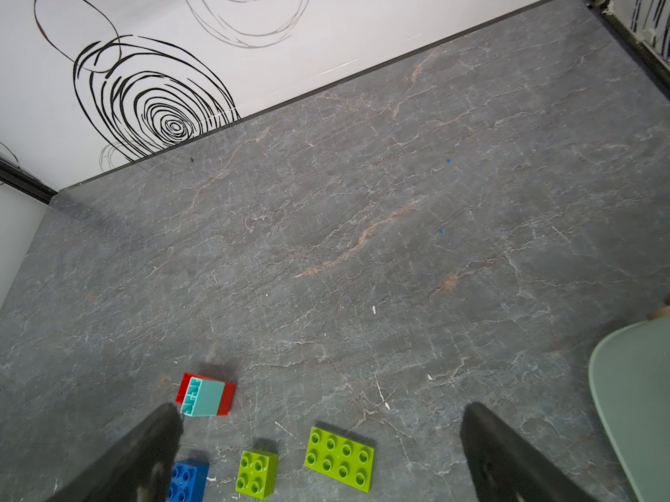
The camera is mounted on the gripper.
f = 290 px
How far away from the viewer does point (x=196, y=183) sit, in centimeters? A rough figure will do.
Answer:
53 centimeters
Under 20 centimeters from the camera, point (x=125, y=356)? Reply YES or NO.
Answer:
NO
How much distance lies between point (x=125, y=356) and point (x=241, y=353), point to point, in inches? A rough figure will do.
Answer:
8 inches
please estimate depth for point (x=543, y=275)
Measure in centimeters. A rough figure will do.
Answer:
29 centimeters
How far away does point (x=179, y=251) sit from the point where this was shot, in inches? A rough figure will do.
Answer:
18 inches
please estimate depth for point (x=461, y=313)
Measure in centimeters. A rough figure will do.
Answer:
30 centimeters
